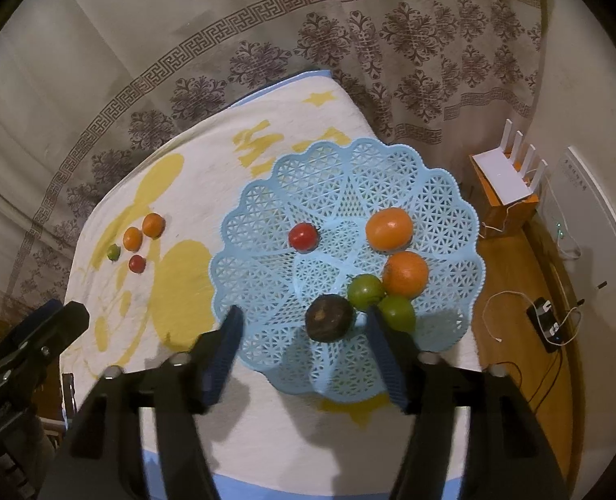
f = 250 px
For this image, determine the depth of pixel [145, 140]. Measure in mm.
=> 489 millimeters
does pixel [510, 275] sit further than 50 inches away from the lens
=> nope
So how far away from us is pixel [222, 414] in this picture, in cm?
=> 20.1 centimeters
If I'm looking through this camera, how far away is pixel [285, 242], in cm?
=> 24.2 centimeters
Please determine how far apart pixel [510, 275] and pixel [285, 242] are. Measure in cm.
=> 93.6 centimeters
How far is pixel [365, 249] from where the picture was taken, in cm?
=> 21.8 centimeters
